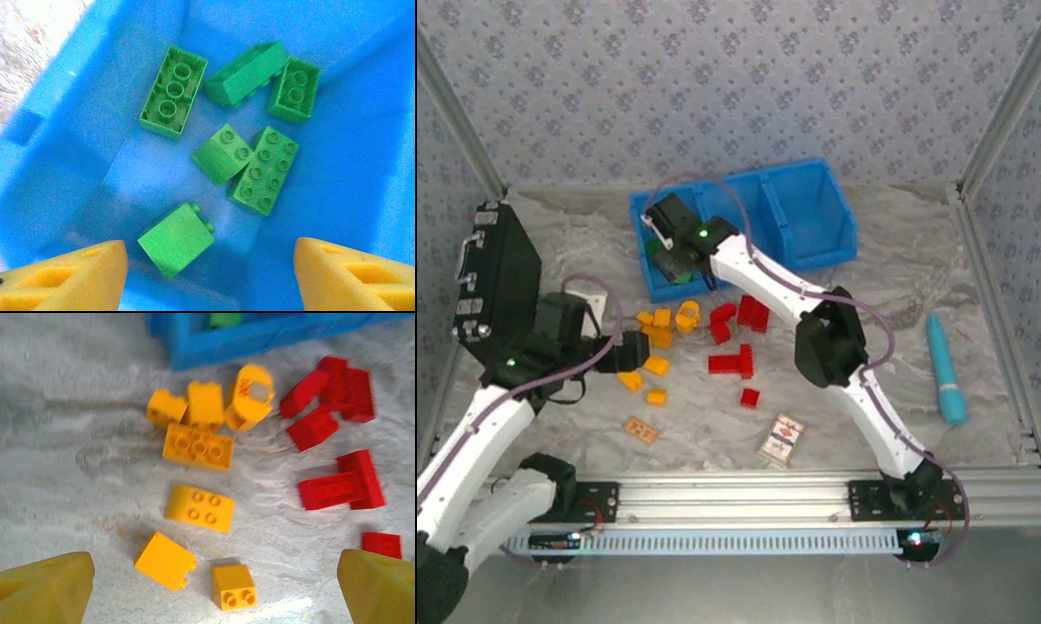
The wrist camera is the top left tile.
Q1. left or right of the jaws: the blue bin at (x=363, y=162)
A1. Right.

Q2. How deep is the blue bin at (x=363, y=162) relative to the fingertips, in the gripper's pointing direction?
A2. Around 4.5 cm.

